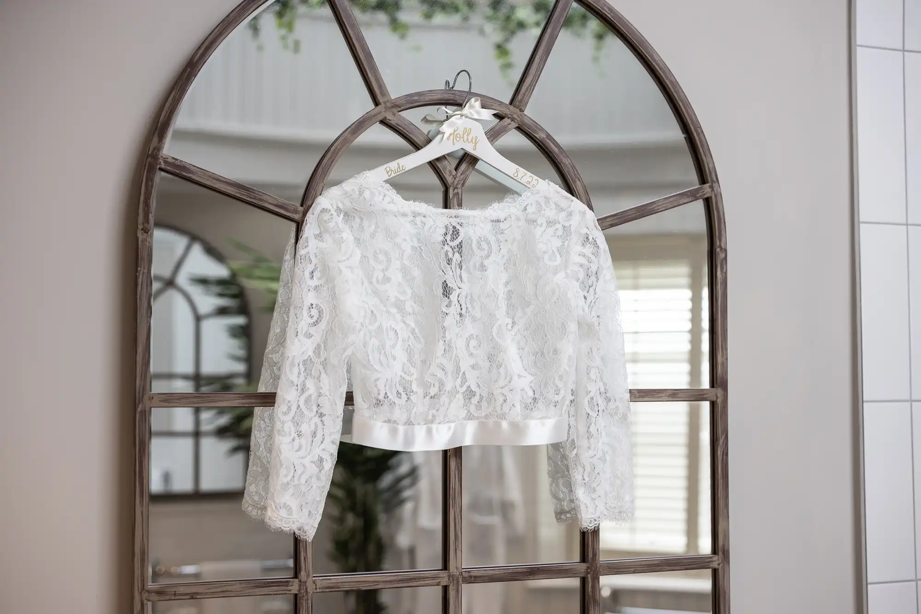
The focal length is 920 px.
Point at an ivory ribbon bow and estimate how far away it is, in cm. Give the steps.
Location: (458, 115)
Endpoints: (423, 123), (493, 111)
Span in pixels = √((493 - 423)² + (123 - 111)²) = 71 px
Physical span ≈ 9.6 cm
Distance from the camera = focal length × physical span / span in pixels = 920 × 9.6 / 71 = 124.4 cm
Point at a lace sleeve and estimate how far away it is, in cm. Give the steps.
Location: (309, 377)
Endpoints: (295, 532), (329, 206)
Span in pixels = √((329 - 295)² + (532 - 206)²) = 328 px
Physical span ≈ 40.5 cm
Distance from the camera = focal length × physical span / span in pixels = 920 × 40.5 / 328 = 113.6 cm
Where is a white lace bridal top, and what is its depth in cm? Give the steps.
Location: (445, 347)
Endpoints: (265, 356), (621, 336)
Span in pixels = √((621 - 265)² + (356 - 336)²) = 357 px
Physical span ≈ 46.2 cm
Distance from the camera = focal length × physical span / span in pixels = 920 × 46.2 / 357 = 119.1 cm
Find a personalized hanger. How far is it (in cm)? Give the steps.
Location: (458, 140)
Endpoints: (368, 172), (541, 179)
Span in pixels = √((541 - 368)² + (179 - 172)²) = 173 px
Physical span ≈ 23.3 cm
Distance from the camera = focal length × physical span / span in pixels = 920 × 23.3 / 173 = 123.9 cm
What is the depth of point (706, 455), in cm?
134.0
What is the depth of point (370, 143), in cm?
125.8
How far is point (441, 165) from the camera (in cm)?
126.3
